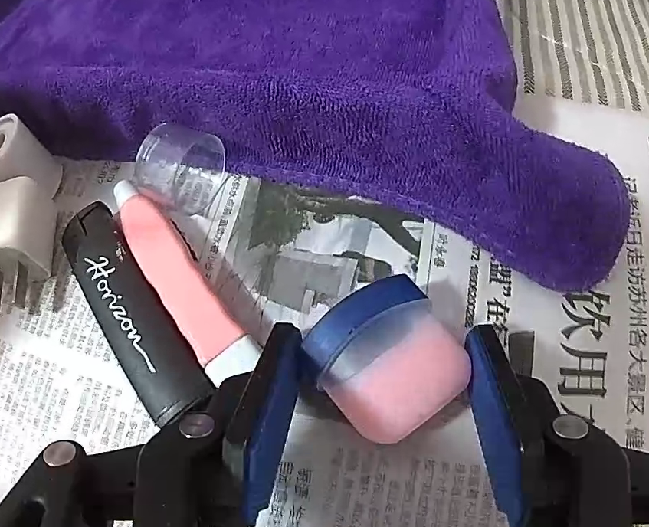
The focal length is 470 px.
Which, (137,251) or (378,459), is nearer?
(378,459)

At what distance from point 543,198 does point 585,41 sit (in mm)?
119

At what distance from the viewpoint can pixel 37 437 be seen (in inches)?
4.97

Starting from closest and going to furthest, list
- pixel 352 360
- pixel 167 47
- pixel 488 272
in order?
pixel 352 360, pixel 488 272, pixel 167 47

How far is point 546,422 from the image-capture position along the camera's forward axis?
0.075 meters

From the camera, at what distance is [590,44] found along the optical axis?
17.1cm

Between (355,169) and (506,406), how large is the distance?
8.2 cm

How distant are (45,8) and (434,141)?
0.268m

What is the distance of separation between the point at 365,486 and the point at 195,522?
0.207ft

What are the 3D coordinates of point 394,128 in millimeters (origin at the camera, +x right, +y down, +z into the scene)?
(18, -36, 120)

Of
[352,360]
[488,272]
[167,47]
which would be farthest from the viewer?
[167,47]

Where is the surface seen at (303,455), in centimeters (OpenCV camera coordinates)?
(-0.7, 5.1, 11.9)

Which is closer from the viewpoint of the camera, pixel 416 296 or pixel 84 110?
pixel 416 296

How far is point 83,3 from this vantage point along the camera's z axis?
223mm

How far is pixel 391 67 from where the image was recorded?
0.166 meters

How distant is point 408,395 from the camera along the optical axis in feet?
0.341

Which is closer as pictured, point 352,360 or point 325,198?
point 352,360

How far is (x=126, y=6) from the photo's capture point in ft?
0.696

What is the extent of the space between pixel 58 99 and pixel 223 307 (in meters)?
0.099

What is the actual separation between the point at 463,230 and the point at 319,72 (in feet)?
0.276

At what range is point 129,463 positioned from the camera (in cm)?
7.5

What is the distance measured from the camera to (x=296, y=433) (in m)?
0.122

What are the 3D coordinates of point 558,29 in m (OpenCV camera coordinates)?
(0.106, -0.107, 0.177)
